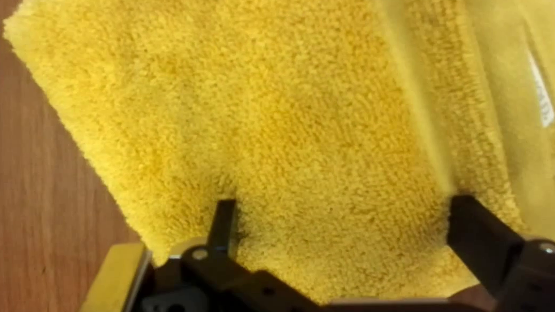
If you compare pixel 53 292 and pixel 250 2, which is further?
pixel 53 292

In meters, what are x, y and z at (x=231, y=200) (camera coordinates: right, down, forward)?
(-0.018, 0.017, 0.153)

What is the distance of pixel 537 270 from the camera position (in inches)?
3.86

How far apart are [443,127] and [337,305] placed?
0.089 m

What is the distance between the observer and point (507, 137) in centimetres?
14.9

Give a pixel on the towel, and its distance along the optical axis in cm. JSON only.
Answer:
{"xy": [282, 109], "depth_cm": 15.2}

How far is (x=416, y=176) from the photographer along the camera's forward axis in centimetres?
15.4

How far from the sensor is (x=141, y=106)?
155 millimetres

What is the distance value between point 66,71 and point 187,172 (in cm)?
6.1

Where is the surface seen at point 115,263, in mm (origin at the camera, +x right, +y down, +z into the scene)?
(-44, 29, 106)

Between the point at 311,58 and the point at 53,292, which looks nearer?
the point at 311,58

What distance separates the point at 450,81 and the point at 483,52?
0.015m

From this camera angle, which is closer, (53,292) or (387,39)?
(387,39)

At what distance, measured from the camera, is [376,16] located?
5.73 inches

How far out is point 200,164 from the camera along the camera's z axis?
158 mm

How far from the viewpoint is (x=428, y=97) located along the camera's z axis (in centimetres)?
14.9

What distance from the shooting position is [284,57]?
149 millimetres
